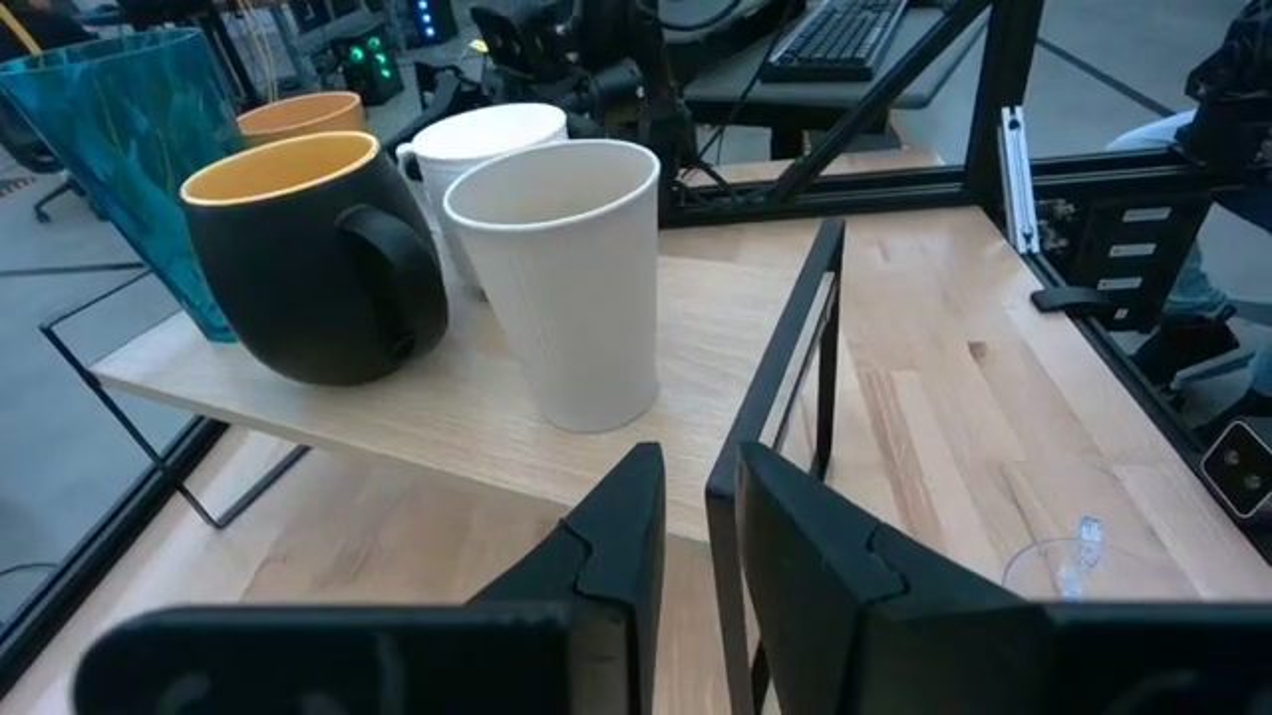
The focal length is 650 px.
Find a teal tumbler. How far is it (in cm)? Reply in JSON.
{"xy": [122, 98], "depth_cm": 30.2}
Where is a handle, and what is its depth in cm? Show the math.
Location: (394, 261)
Opposite edges: (375, 209), (427, 347)
Span in the image = √((427 − 375)² + (347 − 209)²) = 147 px
Physical span ≈ 6.5 cm
Depth = focal length × physical span / span in the image = 650 × 6.5 / 147 = 28.7 cm
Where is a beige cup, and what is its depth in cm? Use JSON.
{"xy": [315, 112], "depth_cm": 41.3}
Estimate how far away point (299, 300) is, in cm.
28.1
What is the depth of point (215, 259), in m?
0.275
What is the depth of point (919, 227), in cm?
71.4
